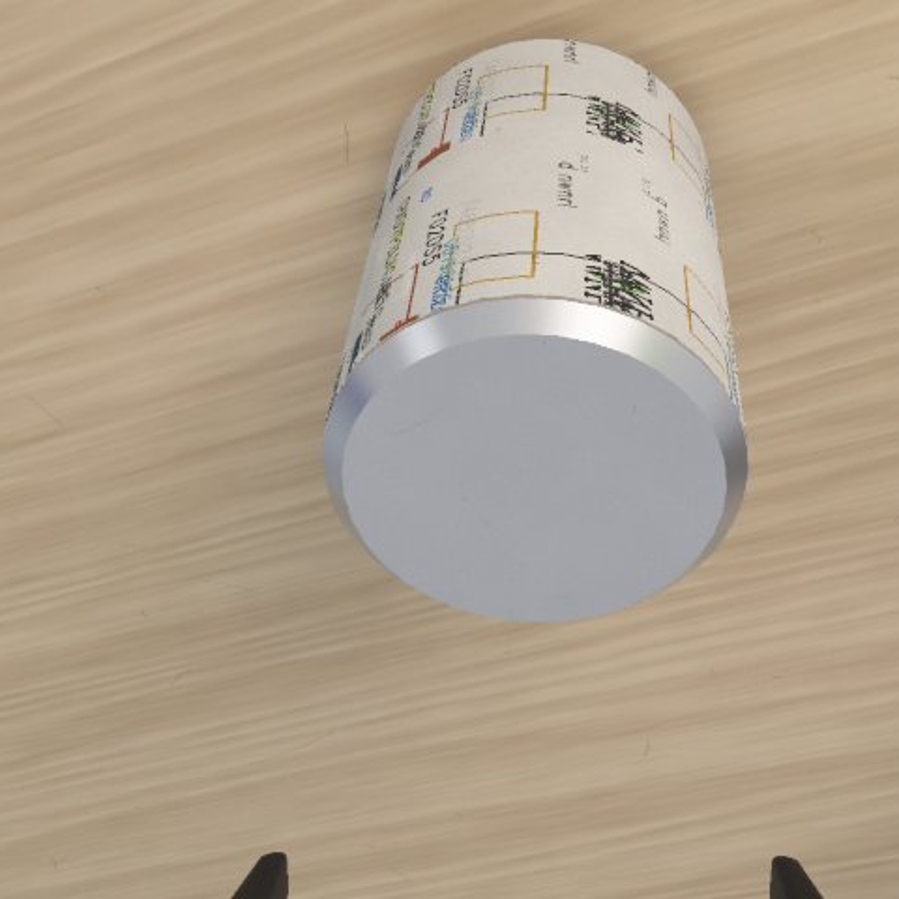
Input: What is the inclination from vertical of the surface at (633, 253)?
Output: 0°
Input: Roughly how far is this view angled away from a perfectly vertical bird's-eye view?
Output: 40°
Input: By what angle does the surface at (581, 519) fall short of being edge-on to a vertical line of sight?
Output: 90°
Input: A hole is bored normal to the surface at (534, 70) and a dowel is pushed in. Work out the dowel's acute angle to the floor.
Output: 0°
